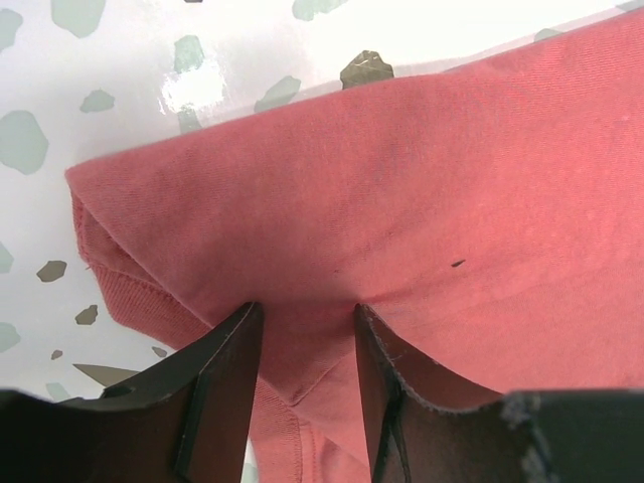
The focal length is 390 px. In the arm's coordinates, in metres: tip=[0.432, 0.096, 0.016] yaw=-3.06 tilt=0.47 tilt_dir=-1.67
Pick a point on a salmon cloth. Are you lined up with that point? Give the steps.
Salmon cloth: pixel (403, 181)
Spot straight below the gripper: (306, 304)
Error right in the image: about 0.034 m
Error up in the image: about 0.048 m
Image right, in the arm's axes = (cos(yaw), sin(yaw)) = (cos(-3.06), sin(-3.06)) = (-0.997, -0.082)
Image up, in the arm's axes = (-sin(yaw), cos(yaw)) = (0.082, -0.997)
Move = error right * image right + error up * image up = 0.034 * (-0.997, -0.082) + 0.048 * (0.082, -0.997) = (-0.030, -0.051) m
Target = tip + move = (0.432, 0.096) + (-0.030, -0.051) = (0.402, 0.045) m
Distance to move = sqrt((-0.030)^2 + (-0.051)^2) = 0.059 m
Lined up (within 0.02 m)? 0.059 >= 0.02, so no
